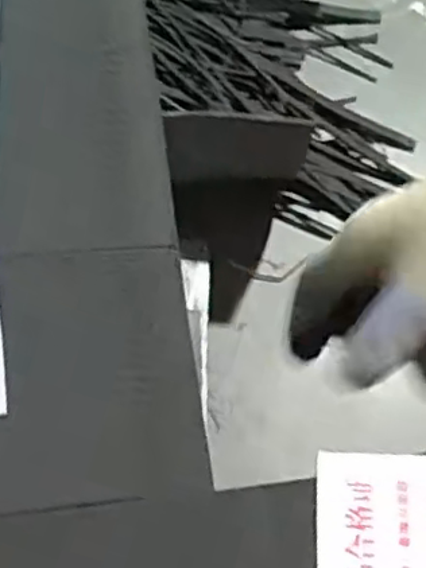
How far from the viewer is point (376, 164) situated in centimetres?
142.9

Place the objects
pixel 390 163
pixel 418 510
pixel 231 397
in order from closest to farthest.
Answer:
pixel 418 510, pixel 231 397, pixel 390 163

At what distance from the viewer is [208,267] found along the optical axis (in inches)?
47.93

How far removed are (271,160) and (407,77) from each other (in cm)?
37.9

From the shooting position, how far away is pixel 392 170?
1.44 m

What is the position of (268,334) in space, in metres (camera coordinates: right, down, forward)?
(0.098, 0.089, 1.331)

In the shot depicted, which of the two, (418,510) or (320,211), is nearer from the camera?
(418,510)

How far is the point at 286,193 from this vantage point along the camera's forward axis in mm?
1390

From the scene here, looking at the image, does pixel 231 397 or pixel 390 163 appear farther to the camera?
pixel 390 163

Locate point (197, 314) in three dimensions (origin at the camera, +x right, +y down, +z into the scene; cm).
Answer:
(-2.2, 4.9, 119.3)

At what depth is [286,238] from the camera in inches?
54.17

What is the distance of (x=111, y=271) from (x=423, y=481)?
0.17 m

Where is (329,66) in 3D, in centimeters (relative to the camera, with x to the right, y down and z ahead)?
(22.6, -41.3, 151.7)

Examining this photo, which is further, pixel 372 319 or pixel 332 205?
pixel 332 205

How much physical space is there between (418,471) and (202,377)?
91.9cm

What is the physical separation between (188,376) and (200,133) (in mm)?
1017

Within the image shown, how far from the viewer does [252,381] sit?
1.31 m

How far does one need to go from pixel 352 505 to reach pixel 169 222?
0.533 ft

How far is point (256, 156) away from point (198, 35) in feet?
0.81

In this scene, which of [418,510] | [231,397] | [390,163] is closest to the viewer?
[418,510]

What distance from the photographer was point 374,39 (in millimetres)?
1557

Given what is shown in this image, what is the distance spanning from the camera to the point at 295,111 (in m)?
1.41

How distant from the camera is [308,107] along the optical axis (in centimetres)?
142.3
